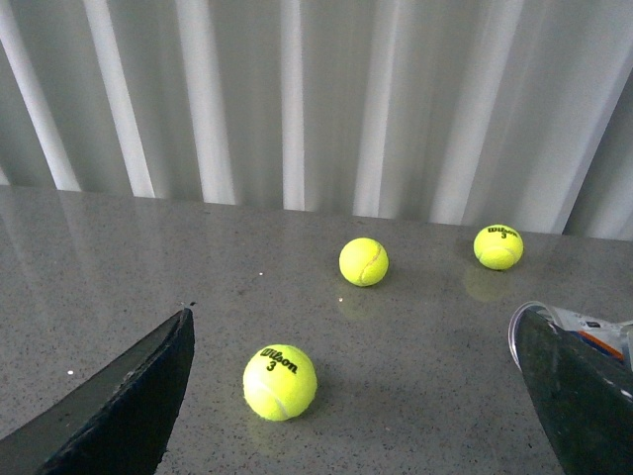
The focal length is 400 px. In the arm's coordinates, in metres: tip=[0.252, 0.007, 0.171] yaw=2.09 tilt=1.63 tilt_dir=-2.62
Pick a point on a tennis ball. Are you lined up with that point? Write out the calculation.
Tennis ball: at (280, 376)
Going straight down, the gripper lands: below the image
Error right in the image: about -0.035 m
Error up in the image: about 0.178 m
Image right, in the arm's axes = (cos(yaw), sin(yaw)) = (cos(2.09), sin(2.09)) = (-0.496, 0.868)
Image up, in the arm's axes = (-sin(yaw), cos(yaw)) = (-0.868, -0.496)
Move = error right * image right + error up * image up = -0.035 * (-0.496, 0.868) + 0.178 * (-0.868, -0.496) = (-0.137, -0.119) m
Goal = tip + move = (0.252, 0.007) + (-0.137, -0.119) = (0.115, -0.112) m
Distance to move = sqrt((-0.137)^2 + (-0.119)^2) = 0.181 m
Lined up (within 0.02 m)? 0.181 >= 0.02, so no
